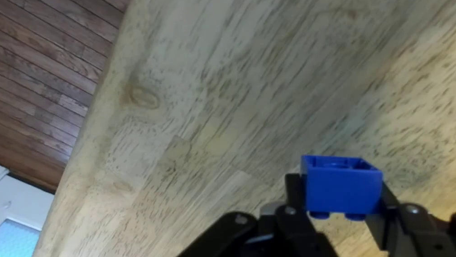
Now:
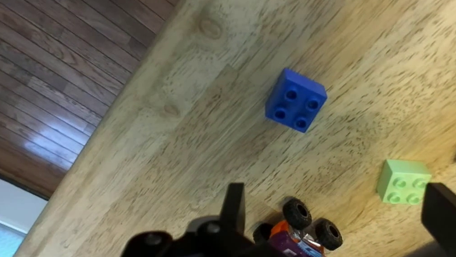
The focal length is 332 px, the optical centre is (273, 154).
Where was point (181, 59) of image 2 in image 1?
[119, 133]
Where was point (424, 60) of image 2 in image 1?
[434, 112]
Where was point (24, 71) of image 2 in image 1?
[54, 91]
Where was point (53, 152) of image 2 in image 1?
hidden
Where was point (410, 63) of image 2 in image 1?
[415, 118]
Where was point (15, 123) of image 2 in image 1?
[52, 139]
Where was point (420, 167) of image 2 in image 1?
hidden
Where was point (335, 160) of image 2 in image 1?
[331, 229]
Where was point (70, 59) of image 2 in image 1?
[94, 75]
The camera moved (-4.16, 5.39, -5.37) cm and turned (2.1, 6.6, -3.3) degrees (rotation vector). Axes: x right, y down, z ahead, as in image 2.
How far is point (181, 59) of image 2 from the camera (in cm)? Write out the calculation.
In image 1: (119, 133)
Lens distortion: small
Without the rotation = (119, 133) rotated by (-2.1, -6.6, 3.3) degrees = (71, 134)
Disparity in x = 71 - 181 = -110 px
Pixels from centre = 71 - 273 = -202 px
Depth = (focal length × move right - pixels from centre × move ahead) / disparity = (332 × (-4.16) - (-202) × (-5.37)) / (-110) = (-1381.12 - 1084.74) / (-110) = -2465.86 / (-110) = 22.4 cm
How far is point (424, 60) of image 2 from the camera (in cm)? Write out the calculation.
In image 1: (434, 112)
Lens distortion: small
Without the rotation = (434, 112) rotated by (-2.1, -6.6, 3.3) degrees = (390, 134)
Disparity in y = 134 - 60 = 74 px
Pixels from centre = 134 - 154 = -20 px
Depth = (focal length × move down - pixels from centre × move ahead) / disparity = (332 × 5.39 - (-20) × (-5.37)) / 74 = (1789.48 - 107.4) / 74 = 1682.08 / 74 = 22.7 cm
